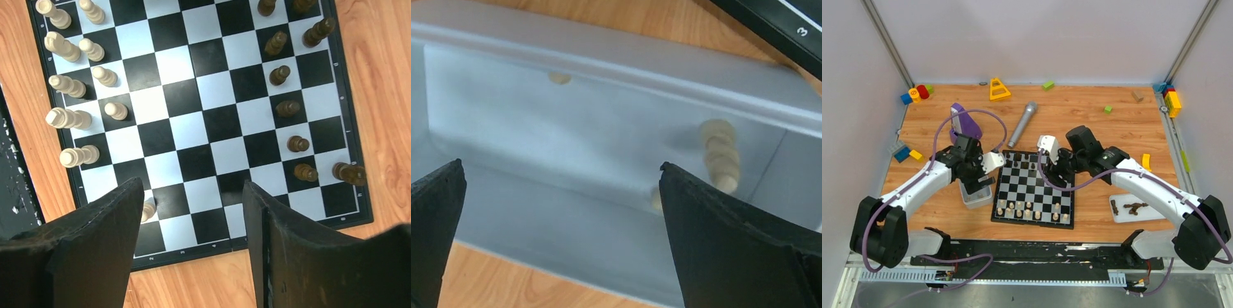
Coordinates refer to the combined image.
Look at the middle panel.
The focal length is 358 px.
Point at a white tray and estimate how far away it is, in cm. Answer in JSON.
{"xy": [498, 108], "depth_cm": 20.2}
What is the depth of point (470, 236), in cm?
17.3
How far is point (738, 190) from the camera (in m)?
0.19
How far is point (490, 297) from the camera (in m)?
0.29
